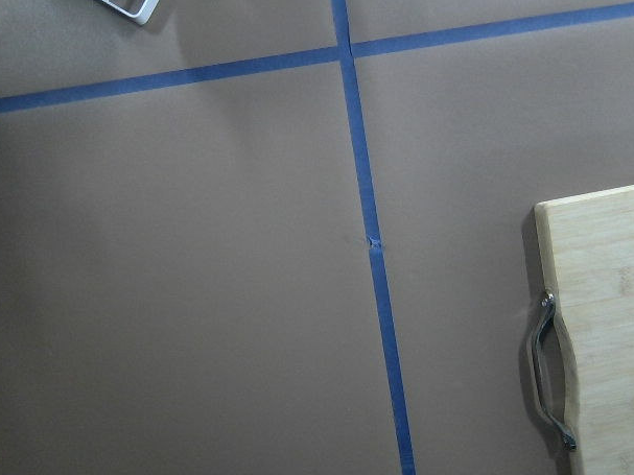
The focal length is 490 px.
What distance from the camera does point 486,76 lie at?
33.7cm

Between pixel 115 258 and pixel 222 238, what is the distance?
75mm

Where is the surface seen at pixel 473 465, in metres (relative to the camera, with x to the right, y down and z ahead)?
(0.115, 0.168, 0.357)

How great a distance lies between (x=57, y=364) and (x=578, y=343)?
365mm

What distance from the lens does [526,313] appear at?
0.350 meters

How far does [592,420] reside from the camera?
344 millimetres

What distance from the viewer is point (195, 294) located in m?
0.341

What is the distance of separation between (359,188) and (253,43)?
0.402 ft

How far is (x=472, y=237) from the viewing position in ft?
1.132

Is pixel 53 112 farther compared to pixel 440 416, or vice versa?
pixel 440 416

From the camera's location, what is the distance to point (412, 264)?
34.5 centimetres

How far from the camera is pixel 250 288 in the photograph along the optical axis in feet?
1.122

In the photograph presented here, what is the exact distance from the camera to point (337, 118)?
1.102 feet

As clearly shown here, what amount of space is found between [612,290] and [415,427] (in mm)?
169

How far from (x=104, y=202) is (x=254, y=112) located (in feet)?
0.392

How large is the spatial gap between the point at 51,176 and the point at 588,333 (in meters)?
0.386

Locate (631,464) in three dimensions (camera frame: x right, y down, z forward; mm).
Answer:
(225, 162, 345)

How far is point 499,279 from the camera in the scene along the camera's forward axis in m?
0.348

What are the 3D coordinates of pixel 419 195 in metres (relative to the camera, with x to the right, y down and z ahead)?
(0.072, -0.029, 0.342)
